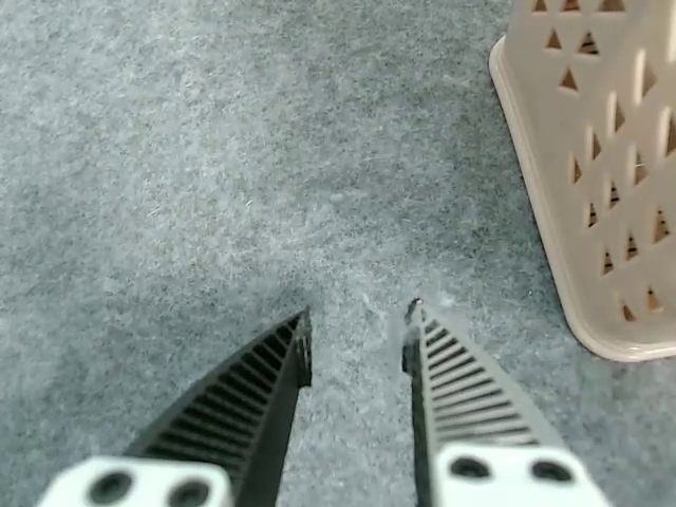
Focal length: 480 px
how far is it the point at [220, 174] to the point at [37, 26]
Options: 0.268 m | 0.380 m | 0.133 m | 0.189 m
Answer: 0.133 m
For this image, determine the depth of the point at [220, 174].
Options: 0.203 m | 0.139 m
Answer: 0.203 m
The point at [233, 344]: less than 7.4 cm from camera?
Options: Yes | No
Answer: No
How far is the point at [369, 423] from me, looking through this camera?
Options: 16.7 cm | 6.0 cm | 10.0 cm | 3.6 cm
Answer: 16.7 cm
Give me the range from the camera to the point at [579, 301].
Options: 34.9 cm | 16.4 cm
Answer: 16.4 cm
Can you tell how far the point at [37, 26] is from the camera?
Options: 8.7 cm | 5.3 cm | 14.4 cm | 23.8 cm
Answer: 23.8 cm
